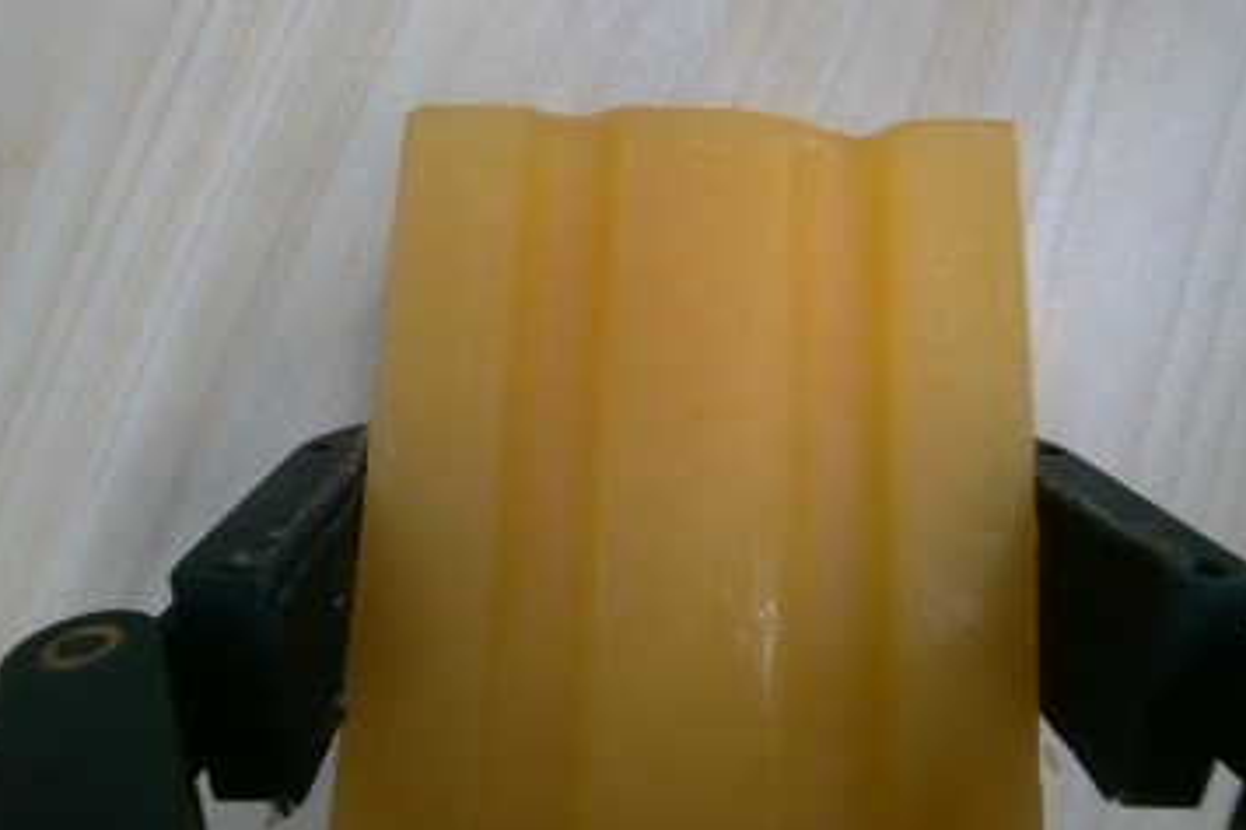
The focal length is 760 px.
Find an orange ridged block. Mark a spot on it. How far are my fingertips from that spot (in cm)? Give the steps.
Where the fingertips would meet: pixel (670, 471), depth ≈ 11.4 cm
Orange ridged block: pixel (694, 642), depth ≈ 7.2 cm
Ahead = object depth - fingertip depth = 7.2 - 11.4 = -4.2 cm
Right of the fingertips ≈ -0.1 cm
Down from the fingertips ≈ 1.3 cm
Total distance = √(ahead² + right² + down²) = √((-4.2)² + (-0.1)² + 1.3²) = 4.4 cm
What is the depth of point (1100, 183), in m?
0.115
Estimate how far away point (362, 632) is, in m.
0.075
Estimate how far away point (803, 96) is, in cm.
12.0
